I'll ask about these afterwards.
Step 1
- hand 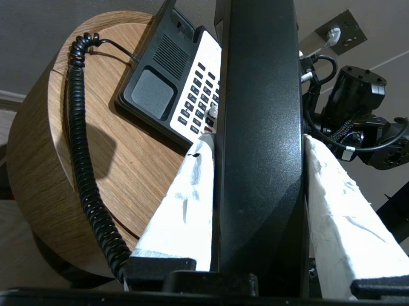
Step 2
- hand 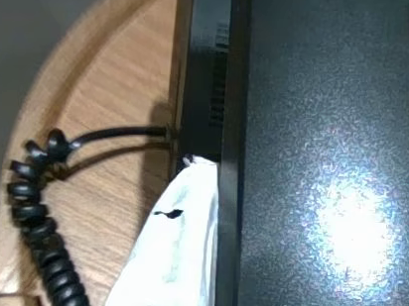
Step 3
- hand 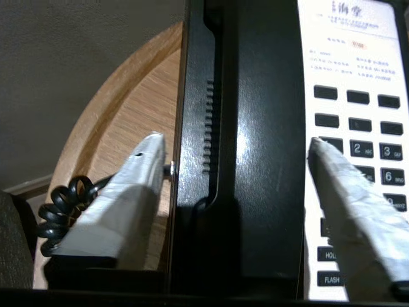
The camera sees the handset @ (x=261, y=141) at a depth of 12.0 cm.
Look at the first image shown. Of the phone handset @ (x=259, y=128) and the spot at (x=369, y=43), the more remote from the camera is the spot at (x=369, y=43).
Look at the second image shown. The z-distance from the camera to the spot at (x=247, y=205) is 11.2 cm.
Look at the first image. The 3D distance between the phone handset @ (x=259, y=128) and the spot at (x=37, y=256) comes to 84.7 cm.
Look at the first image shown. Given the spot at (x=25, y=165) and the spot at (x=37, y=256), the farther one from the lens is the spot at (x=37, y=256).
